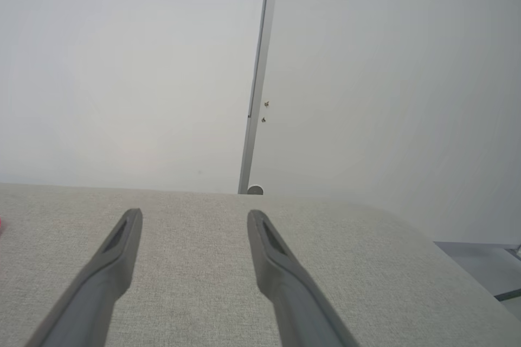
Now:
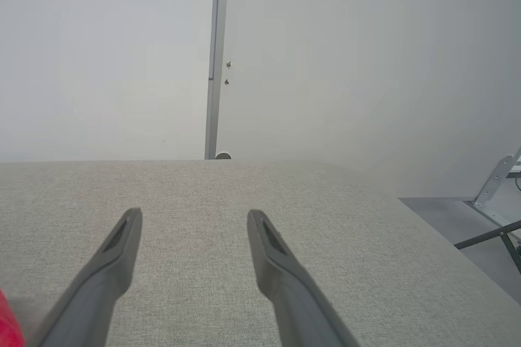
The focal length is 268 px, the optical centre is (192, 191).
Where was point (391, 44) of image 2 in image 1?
[429, 89]
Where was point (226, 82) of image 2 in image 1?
[263, 120]
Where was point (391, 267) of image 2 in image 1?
[435, 320]
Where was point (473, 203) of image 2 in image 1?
[515, 251]
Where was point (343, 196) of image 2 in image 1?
[383, 242]
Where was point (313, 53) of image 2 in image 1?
[349, 96]
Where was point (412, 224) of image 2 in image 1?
[454, 276]
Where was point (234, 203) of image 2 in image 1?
hidden
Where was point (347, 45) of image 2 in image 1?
[383, 90]
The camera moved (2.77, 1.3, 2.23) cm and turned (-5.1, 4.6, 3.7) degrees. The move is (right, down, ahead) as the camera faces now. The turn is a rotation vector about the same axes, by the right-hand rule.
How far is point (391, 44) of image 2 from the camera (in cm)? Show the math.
Same point in image 1: (429, 89)
Lens distortion: too large to triangulate
Estimated depth ≈ 61.1 cm
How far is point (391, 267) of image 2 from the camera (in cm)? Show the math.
Same point in image 1: (435, 320)
Lens distortion: too large to triangulate
Estimated depth ≈ 24.0 cm
